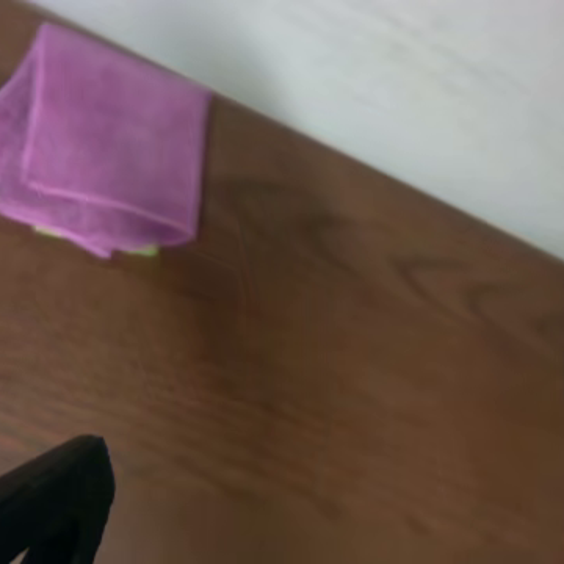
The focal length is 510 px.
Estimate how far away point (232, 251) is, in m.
0.462
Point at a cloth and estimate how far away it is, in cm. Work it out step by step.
Pixel: (88, 132)
Opposite edges: (60, 234), (133, 59)
Size in pixels = √((133 − 60)² + (234 − 59)²) = 190 px
Actual size ≈ 15.1 cm
Distance = focal length × actual size / size in pixels = 510 × 15.1 / 190 = 40.5 cm
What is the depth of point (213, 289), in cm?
44.3
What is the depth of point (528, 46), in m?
0.436
